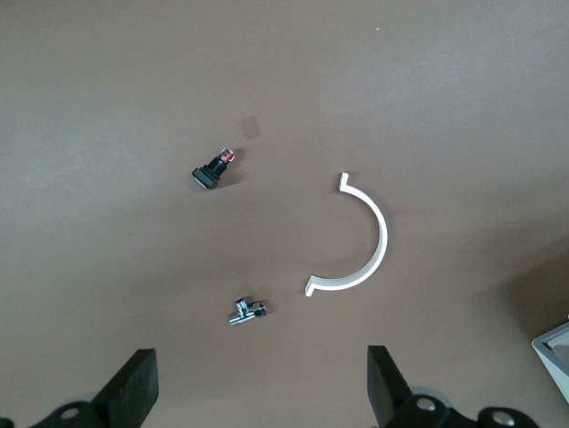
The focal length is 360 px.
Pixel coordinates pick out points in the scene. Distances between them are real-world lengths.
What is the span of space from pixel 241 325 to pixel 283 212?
20.0 centimetres

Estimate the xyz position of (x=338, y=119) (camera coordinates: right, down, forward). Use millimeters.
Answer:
(75, -131, 496)

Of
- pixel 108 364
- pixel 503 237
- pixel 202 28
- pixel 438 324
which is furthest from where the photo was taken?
pixel 108 364

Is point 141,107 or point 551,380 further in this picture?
point 551,380

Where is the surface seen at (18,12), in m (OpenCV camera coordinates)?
(-0.363, -0.275, 0.493)

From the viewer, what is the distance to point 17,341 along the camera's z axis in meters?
0.604

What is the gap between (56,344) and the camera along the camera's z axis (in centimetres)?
60.1

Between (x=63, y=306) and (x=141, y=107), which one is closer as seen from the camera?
(x=141, y=107)

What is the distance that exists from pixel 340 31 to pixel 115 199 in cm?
40.3

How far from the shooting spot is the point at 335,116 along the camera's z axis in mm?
496

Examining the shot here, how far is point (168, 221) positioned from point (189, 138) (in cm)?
12.9

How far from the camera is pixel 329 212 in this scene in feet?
1.722

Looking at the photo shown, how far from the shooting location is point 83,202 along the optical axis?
545 millimetres

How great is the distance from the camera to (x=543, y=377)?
56.2 cm

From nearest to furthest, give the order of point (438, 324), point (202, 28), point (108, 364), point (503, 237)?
1. point (202, 28)
2. point (503, 237)
3. point (438, 324)
4. point (108, 364)

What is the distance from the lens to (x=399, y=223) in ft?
1.714

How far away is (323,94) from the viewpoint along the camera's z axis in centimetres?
49.0

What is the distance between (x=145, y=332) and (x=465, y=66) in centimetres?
62.4

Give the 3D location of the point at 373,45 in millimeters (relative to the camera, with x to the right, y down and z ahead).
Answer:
(118, -224, 474)

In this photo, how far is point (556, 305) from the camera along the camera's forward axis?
21.07 inches

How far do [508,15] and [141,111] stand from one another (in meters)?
0.508

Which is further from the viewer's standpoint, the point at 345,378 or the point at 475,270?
the point at 345,378

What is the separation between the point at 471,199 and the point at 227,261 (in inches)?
14.63
